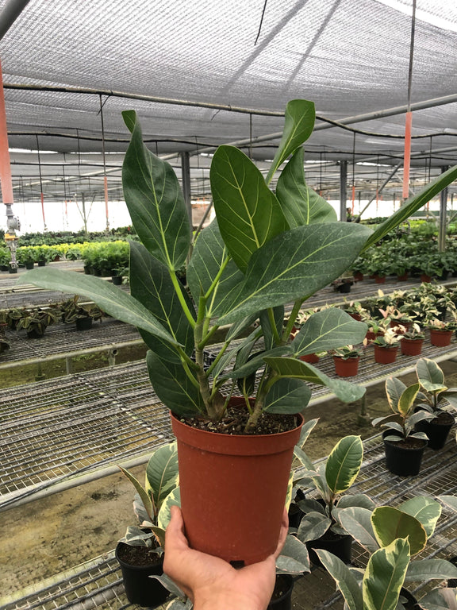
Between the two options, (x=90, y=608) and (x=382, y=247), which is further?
(x=382, y=247)

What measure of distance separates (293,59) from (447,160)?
6693mm

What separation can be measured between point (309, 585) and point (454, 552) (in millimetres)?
645

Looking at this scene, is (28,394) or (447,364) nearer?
(28,394)

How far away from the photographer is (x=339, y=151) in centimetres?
639

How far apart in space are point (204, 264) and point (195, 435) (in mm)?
237

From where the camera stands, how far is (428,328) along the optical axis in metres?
3.46

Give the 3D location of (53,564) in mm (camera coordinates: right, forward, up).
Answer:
(-673, 1817, -996)

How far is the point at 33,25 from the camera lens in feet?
6.77

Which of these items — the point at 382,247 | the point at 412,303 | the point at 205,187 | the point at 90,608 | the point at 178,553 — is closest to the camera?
the point at 178,553

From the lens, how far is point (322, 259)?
1.67 feet

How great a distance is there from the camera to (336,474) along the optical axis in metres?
1.26

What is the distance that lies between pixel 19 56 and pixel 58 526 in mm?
2272

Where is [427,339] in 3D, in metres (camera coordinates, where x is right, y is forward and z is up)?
(1.38, 3.28, -0.24)

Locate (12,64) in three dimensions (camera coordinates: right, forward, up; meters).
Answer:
(-1.15, 2.52, 1.28)

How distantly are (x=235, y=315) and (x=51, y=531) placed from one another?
6.33ft

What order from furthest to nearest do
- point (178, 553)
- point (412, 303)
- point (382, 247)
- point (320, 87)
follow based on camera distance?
1. point (382, 247)
2. point (412, 303)
3. point (320, 87)
4. point (178, 553)

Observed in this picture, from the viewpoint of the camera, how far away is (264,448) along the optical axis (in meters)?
0.60

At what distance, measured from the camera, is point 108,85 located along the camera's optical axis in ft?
9.74

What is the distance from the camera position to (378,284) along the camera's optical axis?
558cm

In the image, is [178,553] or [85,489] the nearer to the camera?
[178,553]

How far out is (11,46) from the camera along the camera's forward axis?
227cm

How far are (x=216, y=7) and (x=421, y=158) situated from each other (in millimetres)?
6208
